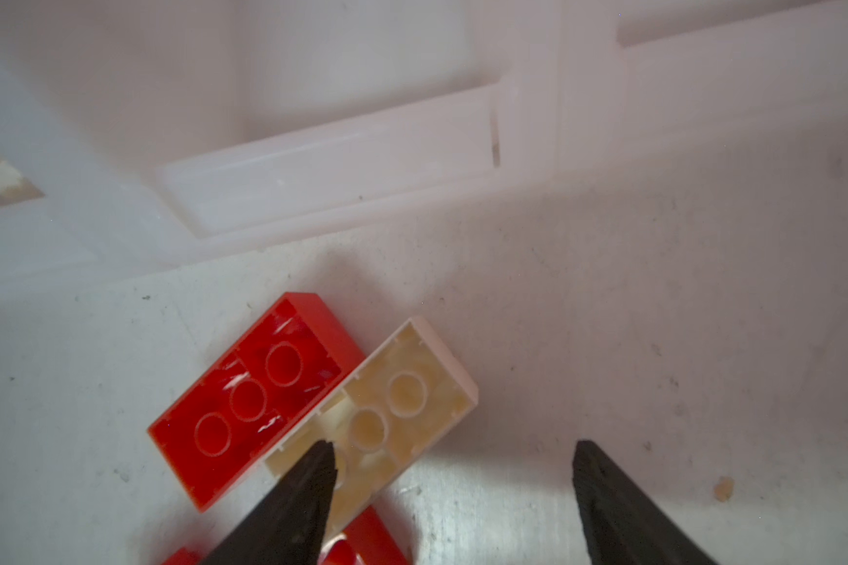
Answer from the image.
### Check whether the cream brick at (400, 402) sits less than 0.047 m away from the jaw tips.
Yes.

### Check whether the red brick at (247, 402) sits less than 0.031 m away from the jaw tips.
No.

